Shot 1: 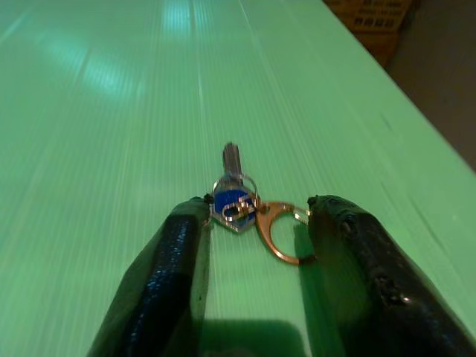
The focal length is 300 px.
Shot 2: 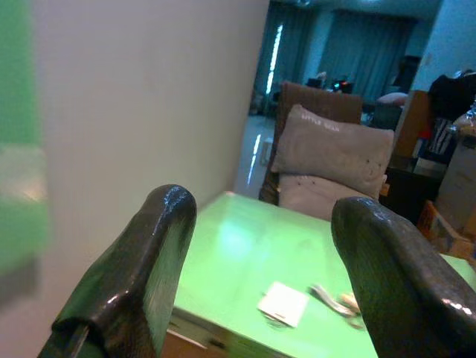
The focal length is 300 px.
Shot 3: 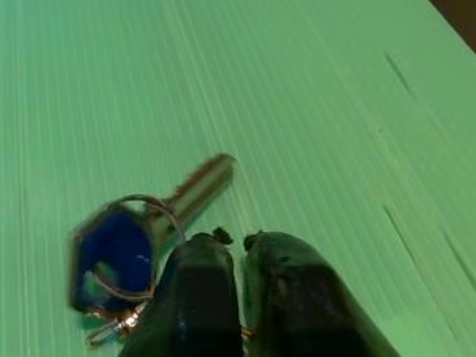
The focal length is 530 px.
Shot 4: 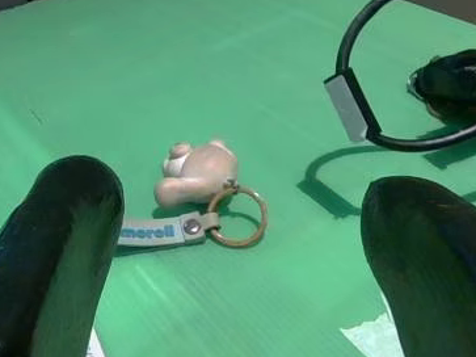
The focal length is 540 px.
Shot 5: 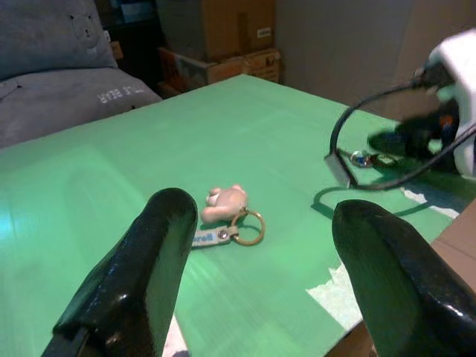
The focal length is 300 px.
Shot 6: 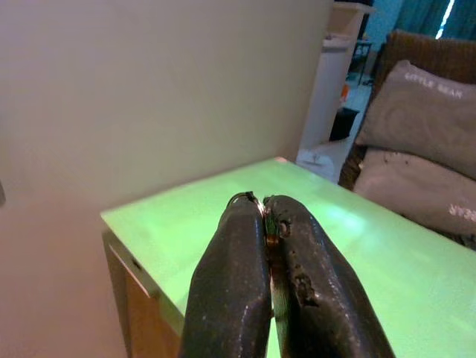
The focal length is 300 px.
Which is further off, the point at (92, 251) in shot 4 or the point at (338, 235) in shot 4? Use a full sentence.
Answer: Of the point at (92, 251) in shot 4 and the point at (338, 235) in shot 4, the one farther from the camera is the point at (338, 235) in shot 4.
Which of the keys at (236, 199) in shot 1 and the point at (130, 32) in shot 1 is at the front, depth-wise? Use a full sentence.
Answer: Weighing the keys at (236, 199) in shot 1 against the point at (130, 32) in shot 1 for camera distance, the nearer is the keys at (236, 199) in shot 1.
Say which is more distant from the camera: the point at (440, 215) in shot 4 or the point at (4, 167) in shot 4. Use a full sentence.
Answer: Between the point at (4, 167) in shot 4 and the point at (440, 215) in shot 4, the one that lies farther from the camera is the point at (4, 167) in shot 4.
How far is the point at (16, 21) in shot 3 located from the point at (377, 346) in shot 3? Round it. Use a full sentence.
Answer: Measured in 3D, the distance from the point at (16, 21) in shot 3 to the point at (377, 346) in shot 3 is 7 inches.
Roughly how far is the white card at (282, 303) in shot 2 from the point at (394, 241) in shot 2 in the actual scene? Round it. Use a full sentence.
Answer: The straight-line distance between the white card at (282, 303) in shot 2 and the point at (394, 241) in shot 2 is 16 inches.
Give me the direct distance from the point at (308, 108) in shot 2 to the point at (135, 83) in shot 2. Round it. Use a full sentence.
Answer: A straight line from the point at (308, 108) in shot 2 to the point at (135, 83) in shot 2 would be 32 inches long.
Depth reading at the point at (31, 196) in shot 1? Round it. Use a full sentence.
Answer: Relative to the camera, the point at (31, 196) in shot 1 sits at a depth of 5 inches.
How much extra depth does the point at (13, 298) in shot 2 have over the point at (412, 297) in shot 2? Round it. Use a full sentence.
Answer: Relative to the point at (412, 297) in shot 2, the point at (13, 298) in shot 2 is further back by 8 inches.
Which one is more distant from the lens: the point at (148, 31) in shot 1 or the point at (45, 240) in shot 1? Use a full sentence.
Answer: Of the point at (148, 31) in shot 1 and the point at (45, 240) in shot 1, the camera is farther from the point at (148, 31) in shot 1.
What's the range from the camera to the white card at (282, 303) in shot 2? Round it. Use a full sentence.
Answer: Along the camera's viewing axis, the white card at (282, 303) in shot 2 is 17 inches out.
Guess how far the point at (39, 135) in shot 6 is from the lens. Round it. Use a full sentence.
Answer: The range from the camera to the point at (39, 135) in shot 6 is 14 inches.
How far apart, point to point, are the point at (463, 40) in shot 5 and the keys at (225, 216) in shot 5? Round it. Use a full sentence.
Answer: Going straight from the point at (463, 40) in shot 5 to the keys at (225, 216) in shot 5 covers 9 inches.
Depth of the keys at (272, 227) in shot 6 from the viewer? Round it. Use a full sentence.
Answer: The keys at (272, 227) in shot 6 sits 3 inches from the camera.
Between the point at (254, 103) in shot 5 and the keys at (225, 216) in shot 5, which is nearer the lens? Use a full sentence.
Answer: In the comparison between the keys at (225, 216) in shot 5 and the point at (254, 103) in shot 5, the closer to the camera is the keys at (225, 216) in shot 5.
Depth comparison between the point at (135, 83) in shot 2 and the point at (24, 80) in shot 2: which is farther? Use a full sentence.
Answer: Of the point at (135, 83) in shot 2 and the point at (24, 80) in shot 2, the one with the larger depth is the point at (135, 83) in shot 2.
